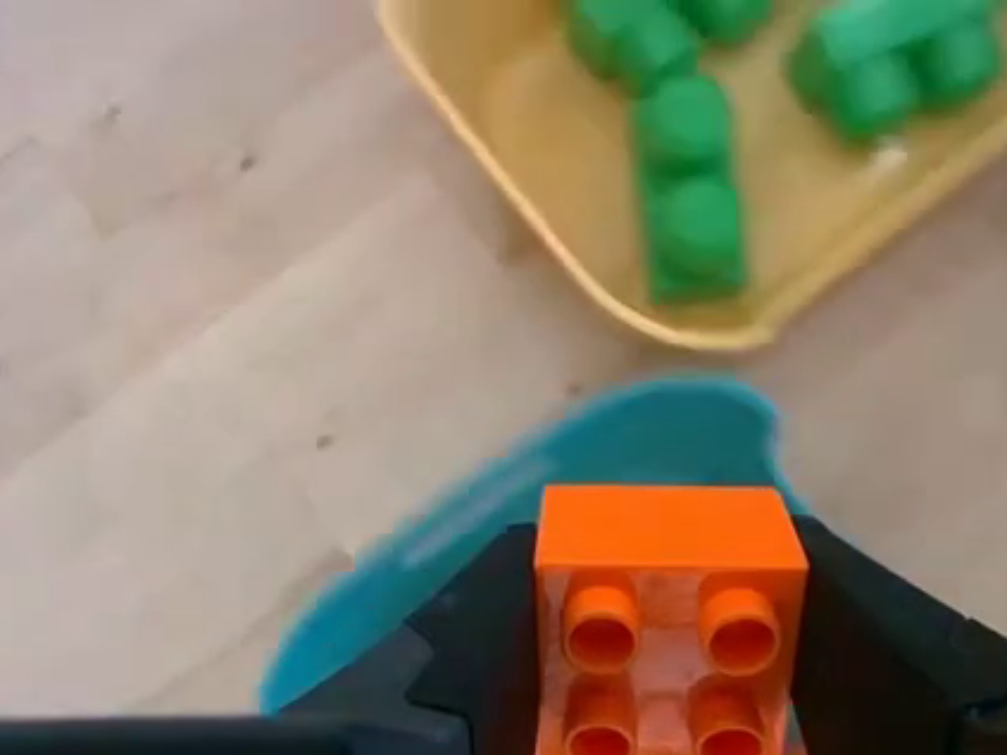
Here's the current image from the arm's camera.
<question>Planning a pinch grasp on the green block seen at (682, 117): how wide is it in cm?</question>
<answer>Around 2.9 cm</answer>
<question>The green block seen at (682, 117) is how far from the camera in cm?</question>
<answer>Around 23.3 cm</answer>
